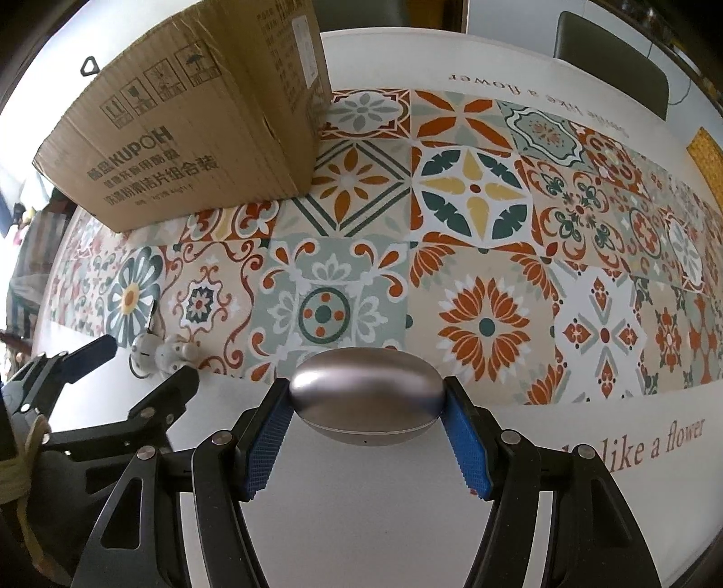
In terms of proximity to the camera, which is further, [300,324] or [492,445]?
[300,324]

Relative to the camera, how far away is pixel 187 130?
0.105 metres

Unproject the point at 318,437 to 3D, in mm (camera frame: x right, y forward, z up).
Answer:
(-25, 135, -67)

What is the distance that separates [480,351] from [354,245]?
96 mm

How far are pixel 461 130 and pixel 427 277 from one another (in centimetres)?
14.8

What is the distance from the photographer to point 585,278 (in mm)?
144

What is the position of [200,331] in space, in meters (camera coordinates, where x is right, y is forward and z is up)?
(-0.108, 0.160, -0.013)

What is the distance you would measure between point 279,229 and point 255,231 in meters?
0.019

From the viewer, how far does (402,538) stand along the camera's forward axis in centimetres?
11.4

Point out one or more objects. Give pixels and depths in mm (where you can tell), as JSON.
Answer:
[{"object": "silver egg-shaped case", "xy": [366, 398], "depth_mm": 92}, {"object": "chair", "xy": [610, 59]}]

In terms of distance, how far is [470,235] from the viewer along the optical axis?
0.160m

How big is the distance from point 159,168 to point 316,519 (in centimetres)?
23.8

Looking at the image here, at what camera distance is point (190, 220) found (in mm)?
191

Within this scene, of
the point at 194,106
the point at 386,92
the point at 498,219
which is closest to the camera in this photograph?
the point at 194,106

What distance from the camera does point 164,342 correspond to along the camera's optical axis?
139 mm

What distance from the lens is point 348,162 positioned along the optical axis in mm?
188

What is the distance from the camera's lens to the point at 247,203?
0.599ft

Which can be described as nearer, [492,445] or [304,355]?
[492,445]
